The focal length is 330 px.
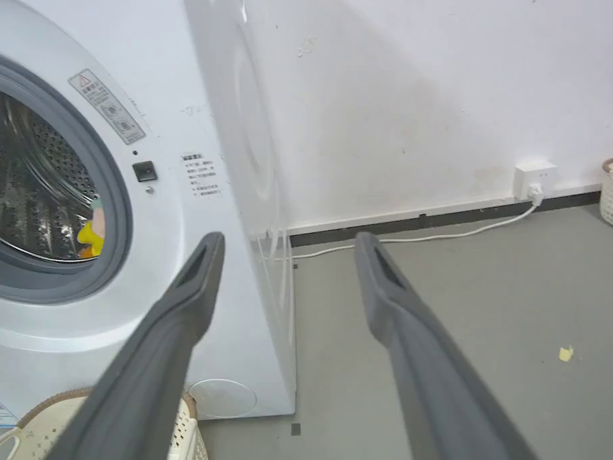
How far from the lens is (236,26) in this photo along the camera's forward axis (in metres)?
0.510

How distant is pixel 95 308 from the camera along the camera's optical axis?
1.482 ft

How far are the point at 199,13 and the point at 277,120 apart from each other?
0.559 metres

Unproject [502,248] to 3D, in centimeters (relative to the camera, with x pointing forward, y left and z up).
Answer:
(89.3, -50.9, -4.8)

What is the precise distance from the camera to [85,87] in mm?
303

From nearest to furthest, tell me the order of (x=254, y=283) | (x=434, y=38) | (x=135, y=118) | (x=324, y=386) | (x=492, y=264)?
1. (x=135, y=118)
2. (x=254, y=283)
3. (x=324, y=386)
4. (x=434, y=38)
5. (x=492, y=264)

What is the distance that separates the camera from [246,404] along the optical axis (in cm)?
54.6

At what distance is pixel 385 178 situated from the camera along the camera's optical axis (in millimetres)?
933

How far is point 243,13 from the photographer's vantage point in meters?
0.682

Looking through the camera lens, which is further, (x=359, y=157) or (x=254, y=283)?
(x=359, y=157)

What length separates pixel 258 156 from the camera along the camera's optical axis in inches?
22.01

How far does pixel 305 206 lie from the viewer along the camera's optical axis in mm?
973

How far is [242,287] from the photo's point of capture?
412mm

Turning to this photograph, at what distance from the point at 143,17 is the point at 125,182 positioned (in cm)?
17.4

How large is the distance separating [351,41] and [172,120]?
0.607 meters

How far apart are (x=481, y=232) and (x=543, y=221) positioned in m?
0.174

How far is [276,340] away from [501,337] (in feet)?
1.544

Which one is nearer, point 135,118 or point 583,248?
point 135,118

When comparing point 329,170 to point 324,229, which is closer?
point 329,170

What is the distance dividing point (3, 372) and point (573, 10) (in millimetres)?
1353

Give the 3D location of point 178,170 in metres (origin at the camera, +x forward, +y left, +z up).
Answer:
(0.331, 0.133, 0.063)

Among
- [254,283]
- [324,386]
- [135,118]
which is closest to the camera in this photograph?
[135,118]

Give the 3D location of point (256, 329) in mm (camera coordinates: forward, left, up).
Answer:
(451, 70, -137)
